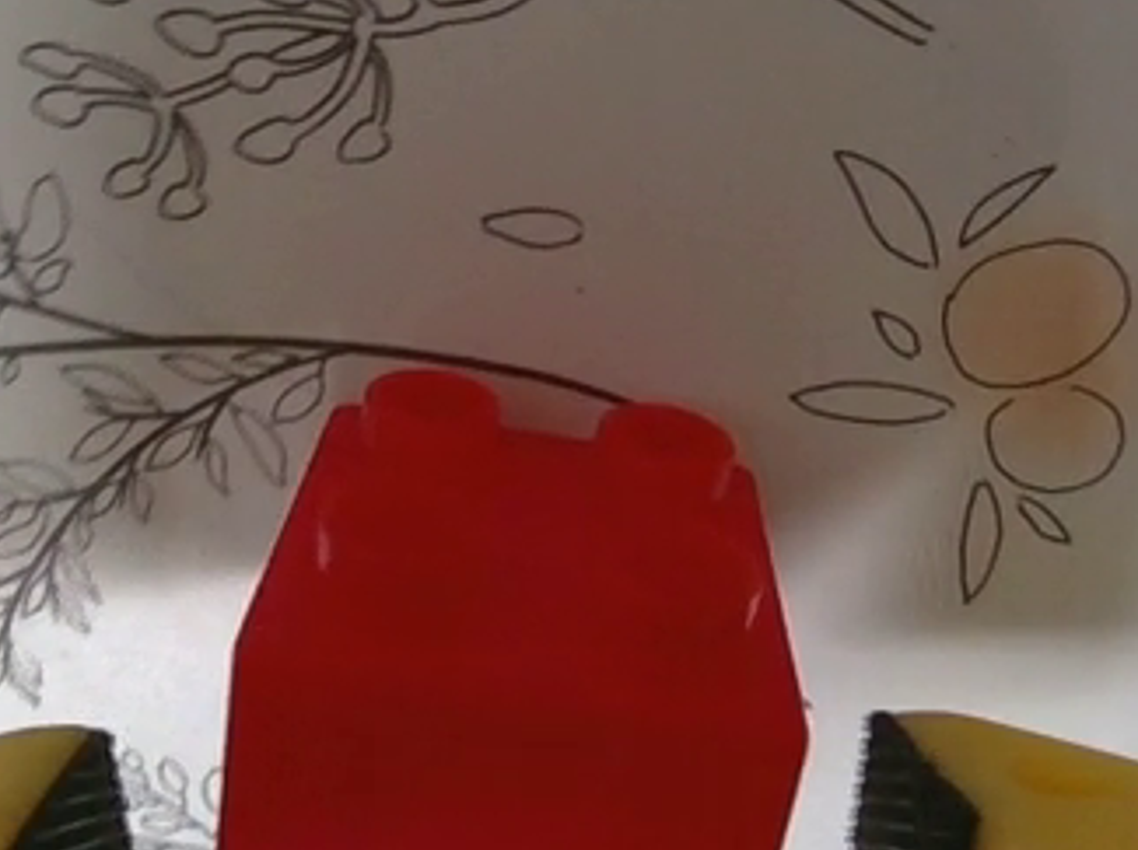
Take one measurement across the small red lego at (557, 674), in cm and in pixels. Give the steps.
True span ≈ 3.1 cm
Edge pixels: (242, 621), (804, 717)
Span in the image = √((804 - 242)² + (717 - 621)²) = 570 px
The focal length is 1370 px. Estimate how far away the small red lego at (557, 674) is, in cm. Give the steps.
Depth = focal length · true span / span in the image = 1370 · 3.1 / 570 = 7.5 cm
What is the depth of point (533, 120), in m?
0.093
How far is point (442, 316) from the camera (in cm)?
9.9
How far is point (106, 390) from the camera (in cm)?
10.3
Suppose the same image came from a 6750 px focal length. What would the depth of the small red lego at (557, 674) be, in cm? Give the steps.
Depth = focal length · true span / span in the image = 6750 · 3.1 / 570 = 36.7 cm
